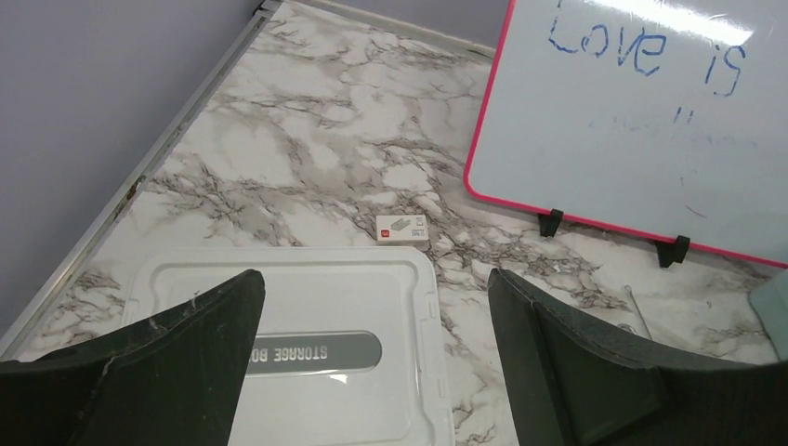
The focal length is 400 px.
**Question:** How far forward until the jaws are level with the white rectangular plastic lid at (307, 297)?
**Answer:** 4.6 in

**Question:** Does the small white card at (401, 228) lie left or right of the jaws?
**Answer:** right

**Question:** Sideways, where's the white rectangular plastic lid at (307, 297) compared to the fingertips?
**Answer:** 3.1 in left

**Question:** How far is it, along the gripper's heading, from the fingertips to the small white card at (401, 228)?
**Answer:** 7.7 in

